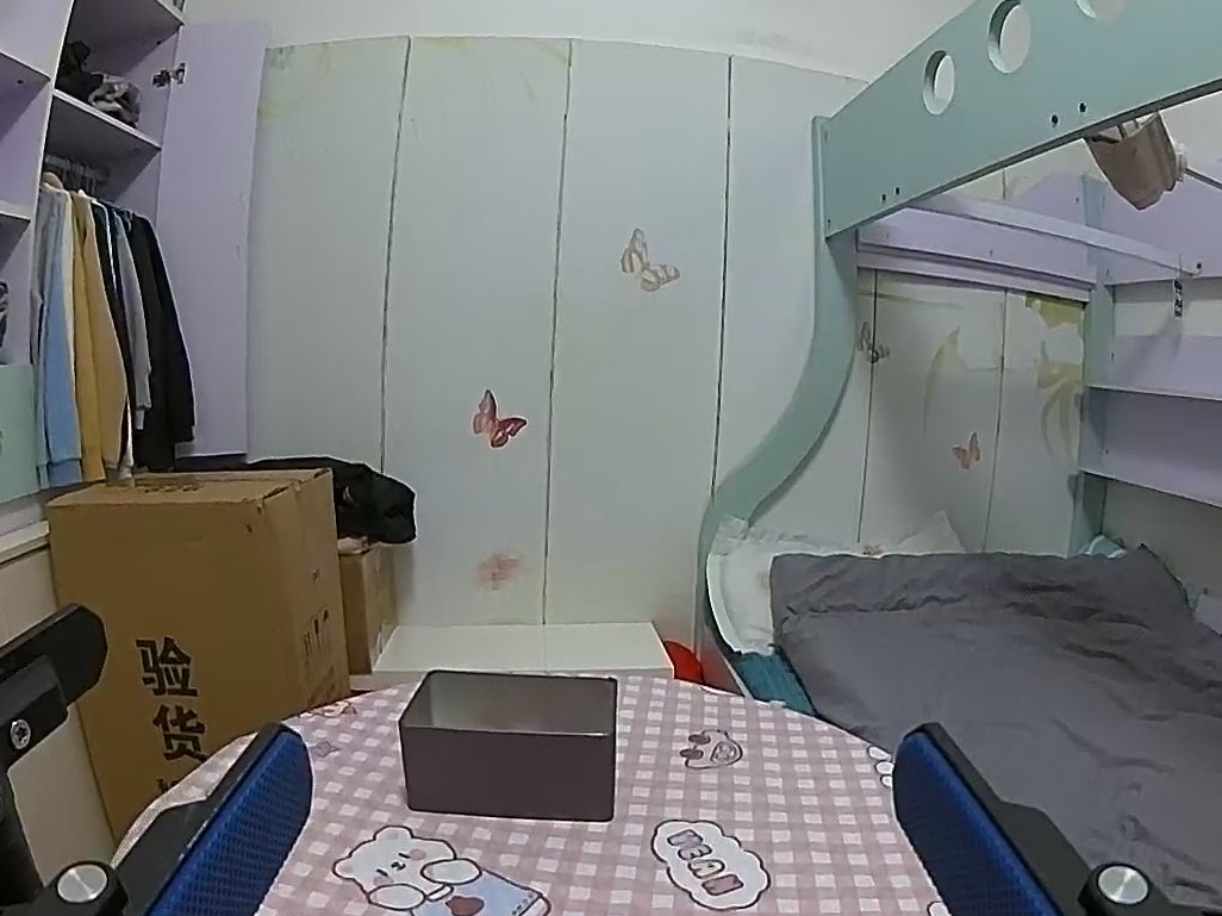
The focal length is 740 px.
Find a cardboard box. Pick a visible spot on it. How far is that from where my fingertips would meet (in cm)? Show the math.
Where the fingertips would meet: at (605, 726), depth: about 12.9 cm
Cardboard box: at (361, 571), depth: about 140.2 cm
Forward = object depth - fingertip depth = 140.2 - 12.9 = 127.3 cm
Right of the fingertips: about -46.9 cm
Down from the fingertips: about 5.7 cm
Distance = sqrt(forward^2 + right^2 + down^2) = sqrt(127.3^2 + (-46.9)^2 + 5.7^2) = 135.8 cm
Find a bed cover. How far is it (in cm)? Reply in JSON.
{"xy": [1076, 679], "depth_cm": 106.4}
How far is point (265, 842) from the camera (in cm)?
9.1
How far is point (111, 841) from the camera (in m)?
1.08
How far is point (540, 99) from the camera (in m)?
1.54
